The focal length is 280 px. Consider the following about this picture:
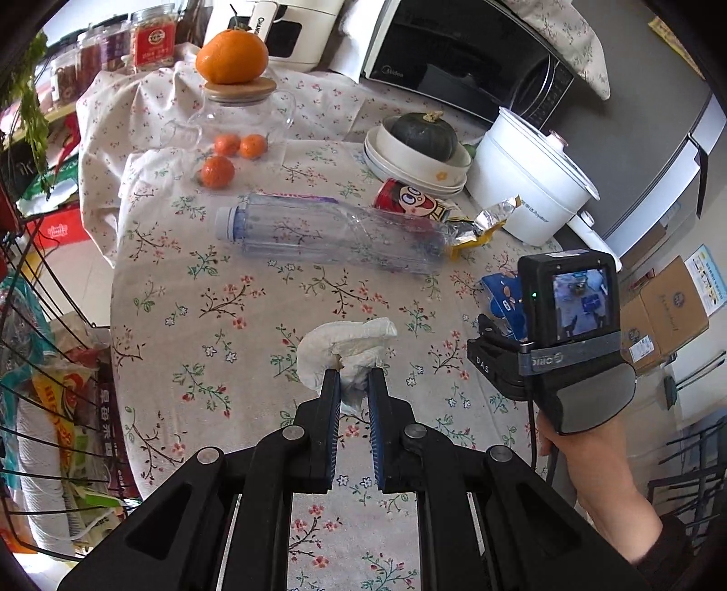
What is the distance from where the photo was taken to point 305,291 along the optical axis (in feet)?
0.84

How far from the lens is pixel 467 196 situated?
1.497 feet

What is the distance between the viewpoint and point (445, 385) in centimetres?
24.9

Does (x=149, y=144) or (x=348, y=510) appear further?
(x=149, y=144)

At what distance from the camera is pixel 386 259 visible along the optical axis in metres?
0.28

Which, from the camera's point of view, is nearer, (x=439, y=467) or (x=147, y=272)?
(x=439, y=467)

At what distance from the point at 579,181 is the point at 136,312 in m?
0.58

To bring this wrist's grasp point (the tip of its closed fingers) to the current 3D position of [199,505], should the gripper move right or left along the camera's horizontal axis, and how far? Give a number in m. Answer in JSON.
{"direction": "left", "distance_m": 0.035}

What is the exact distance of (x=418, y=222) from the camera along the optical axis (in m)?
0.28

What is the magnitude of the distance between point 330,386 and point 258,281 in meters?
0.17

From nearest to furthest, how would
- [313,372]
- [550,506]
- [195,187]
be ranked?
1. [550,506]
2. [313,372]
3. [195,187]

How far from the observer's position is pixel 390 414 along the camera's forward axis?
0.09 meters

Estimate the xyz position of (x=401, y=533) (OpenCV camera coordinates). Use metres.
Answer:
(0.037, 0.180, 0.164)

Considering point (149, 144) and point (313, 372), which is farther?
point (149, 144)

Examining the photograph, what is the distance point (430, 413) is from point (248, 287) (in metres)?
0.20

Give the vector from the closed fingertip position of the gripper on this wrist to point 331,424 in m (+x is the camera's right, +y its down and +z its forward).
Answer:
(-0.007, 0.002, -0.050)

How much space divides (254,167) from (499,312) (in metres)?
0.36

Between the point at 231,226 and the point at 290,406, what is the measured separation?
0.16 meters

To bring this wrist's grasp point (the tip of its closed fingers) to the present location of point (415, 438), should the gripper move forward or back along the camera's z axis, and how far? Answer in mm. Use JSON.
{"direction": "back", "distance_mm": 59}

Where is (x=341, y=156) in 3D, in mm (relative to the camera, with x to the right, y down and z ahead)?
(-24, -240, 400)

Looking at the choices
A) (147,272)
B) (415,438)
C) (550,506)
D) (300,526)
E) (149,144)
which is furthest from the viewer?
(149,144)

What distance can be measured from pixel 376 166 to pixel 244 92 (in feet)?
0.71

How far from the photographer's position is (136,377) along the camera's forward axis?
165 millimetres

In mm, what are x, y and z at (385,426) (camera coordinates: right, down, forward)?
(9, 37, 80)

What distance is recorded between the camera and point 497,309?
29.2cm

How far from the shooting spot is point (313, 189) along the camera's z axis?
338 millimetres

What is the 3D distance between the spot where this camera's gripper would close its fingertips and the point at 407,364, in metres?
0.13
